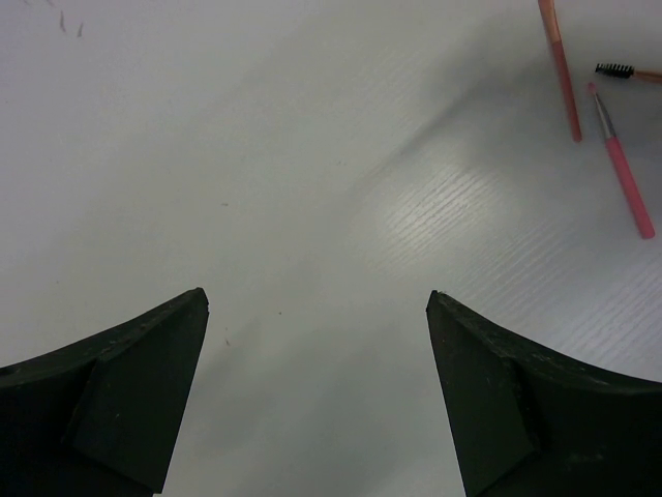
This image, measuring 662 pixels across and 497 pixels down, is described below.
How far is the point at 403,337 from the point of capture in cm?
25.9

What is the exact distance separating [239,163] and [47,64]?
175mm

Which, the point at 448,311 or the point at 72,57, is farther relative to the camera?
the point at 72,57

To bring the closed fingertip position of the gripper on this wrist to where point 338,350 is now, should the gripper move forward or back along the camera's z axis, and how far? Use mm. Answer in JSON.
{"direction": "forward", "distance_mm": 113}

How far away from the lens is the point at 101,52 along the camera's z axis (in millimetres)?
302

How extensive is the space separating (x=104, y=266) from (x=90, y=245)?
0.75 inches

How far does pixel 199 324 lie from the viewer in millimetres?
141

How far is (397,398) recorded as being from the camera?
25.6cm

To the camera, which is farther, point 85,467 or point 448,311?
point 448,311

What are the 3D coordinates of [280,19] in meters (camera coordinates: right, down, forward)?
(-0.039, -0.165, 0.289)

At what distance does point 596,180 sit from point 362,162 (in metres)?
0.149

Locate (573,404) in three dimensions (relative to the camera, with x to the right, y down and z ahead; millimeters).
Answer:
(36, 23, 60)

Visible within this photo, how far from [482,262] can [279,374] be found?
0.150m

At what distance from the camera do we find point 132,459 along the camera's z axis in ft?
0.312

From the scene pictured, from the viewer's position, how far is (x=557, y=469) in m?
0.067

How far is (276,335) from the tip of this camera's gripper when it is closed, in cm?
12.9

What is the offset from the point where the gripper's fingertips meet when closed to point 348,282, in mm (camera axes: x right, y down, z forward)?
(15, 3, 117)

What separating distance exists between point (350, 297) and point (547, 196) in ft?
0.467

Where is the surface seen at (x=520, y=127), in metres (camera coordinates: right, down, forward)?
(0.122, -0.079, 0.263)

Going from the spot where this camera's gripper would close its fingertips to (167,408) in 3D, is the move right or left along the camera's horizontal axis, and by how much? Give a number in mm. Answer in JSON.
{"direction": "left", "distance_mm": 41}

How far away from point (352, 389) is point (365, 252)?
89mm

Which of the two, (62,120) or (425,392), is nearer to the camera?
(425,392)

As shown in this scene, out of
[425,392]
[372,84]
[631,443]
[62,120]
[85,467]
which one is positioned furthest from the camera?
[62,120]

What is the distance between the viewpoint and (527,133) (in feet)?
0.862

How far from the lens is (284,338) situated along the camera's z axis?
0.876 feet

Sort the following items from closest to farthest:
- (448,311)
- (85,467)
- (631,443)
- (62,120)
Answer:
(631,443) < (85,467) < (448,311) < (62,120)

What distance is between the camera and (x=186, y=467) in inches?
10.45
